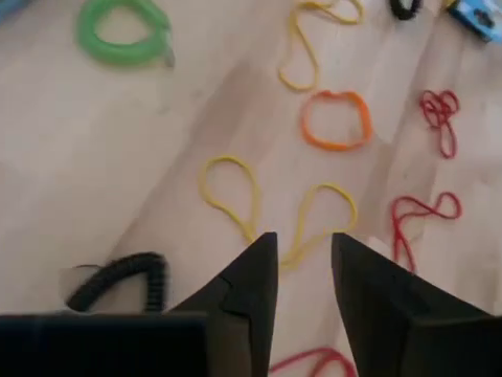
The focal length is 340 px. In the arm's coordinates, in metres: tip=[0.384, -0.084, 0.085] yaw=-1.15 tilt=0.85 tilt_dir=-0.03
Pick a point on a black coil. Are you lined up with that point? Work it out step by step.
Black coil: pixel (116, 270)
Going straight down, the gripper lands at: (221, 283)
Gap right in the image ≈ -0.054 m
Gap up in the image ≈ 0.002 m
Image right, in the arm's axes = (cos(yaw), sin(yaw)) = (cos(-1.15), sin(-1.15)) = (0.408, -0.913)
Image up, in the arm's axes = (-sin(yaw), cos(yaw)) = (0.913, 0.408)
Move = gap right · image right + gap up · image up = -0.054 · (0.408, -0.913) + 0.002 · (0.913, 0.408) = (-0.020, 0.050) m
Target = tip + move = (0.384, -0.084) + (-0.020, 0.050) = (0.364, -0.034) m
Distance to move = √((-0.020)² + 0.050²) = 0.054 m
Lined up (within 0.02 m)? 0.054 ≥ 0.02, so no
